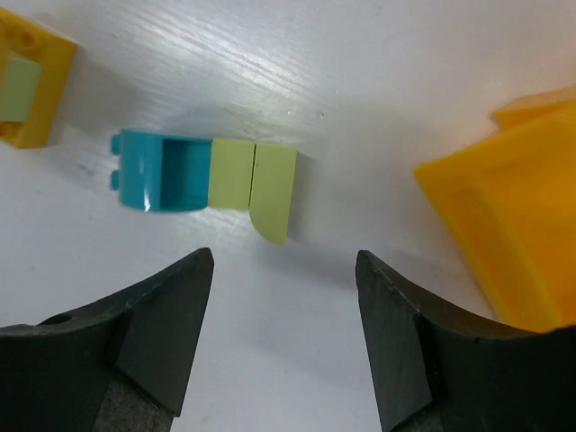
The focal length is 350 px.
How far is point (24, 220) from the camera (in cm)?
21.5
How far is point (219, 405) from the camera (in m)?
0.230
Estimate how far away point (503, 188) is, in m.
0.181
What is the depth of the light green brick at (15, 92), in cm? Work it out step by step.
Actual size ~ 3.2 cm
Edges: (8, 121), (25, 58)
Apparent size = sqrt((25 - 8)**2 + (121 - 58)**2) = 65 px
Distance = focal length * actual size / apparent size = 350 * 3.2 / 65 = 17.2 cm
